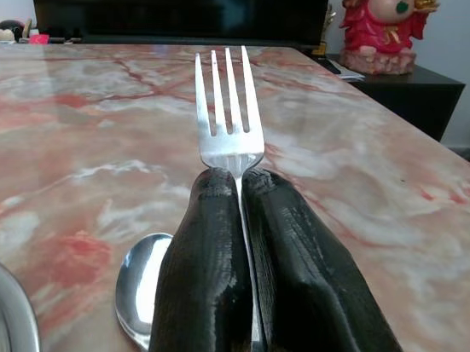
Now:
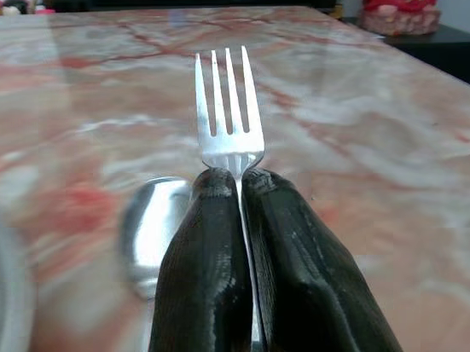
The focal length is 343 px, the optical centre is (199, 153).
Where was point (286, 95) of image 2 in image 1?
[271, 145]
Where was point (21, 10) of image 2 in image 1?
[16, 34]
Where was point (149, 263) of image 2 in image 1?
[147, 320]
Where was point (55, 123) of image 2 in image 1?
[54, 166]
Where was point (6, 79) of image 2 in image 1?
[5, 116]
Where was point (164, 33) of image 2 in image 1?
[157, 72]
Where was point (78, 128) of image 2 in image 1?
[76, 173]
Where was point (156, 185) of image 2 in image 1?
[150, 241]
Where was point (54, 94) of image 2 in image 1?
[52, 134]
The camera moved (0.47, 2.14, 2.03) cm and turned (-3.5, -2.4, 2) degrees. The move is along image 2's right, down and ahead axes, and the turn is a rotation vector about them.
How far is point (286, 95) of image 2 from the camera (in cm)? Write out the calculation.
Same point in image 1: (271, 145)
Lens distortion: small
Without the rotation = (271, 145) rotated by (3.5, 2.4, -2) degrees = (286, 121)
Parallax in y = 121 - 95 = 26 px
Pixels from centre = 121 - 153 = -32 px
Depth = (focal length · move down - pixels from centre · move ahead) / parallax = (343 · 2.14 - (-32) · 2.03) / 26 = (734.02 - (-64.96)) / 26 = 798.98 / 26 = 30.7 cm
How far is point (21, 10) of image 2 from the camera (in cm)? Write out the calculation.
Same point in image 1: (16, 34)
Lens distortion: small
Without the rotation = (16, 34) rotated by (3.5, 2.4, -2) degrees = (26, 19)
Parallax in y = 19 - 10 = 9 px, too small to triangulate
Depth by eye ≈ 123.2 cm
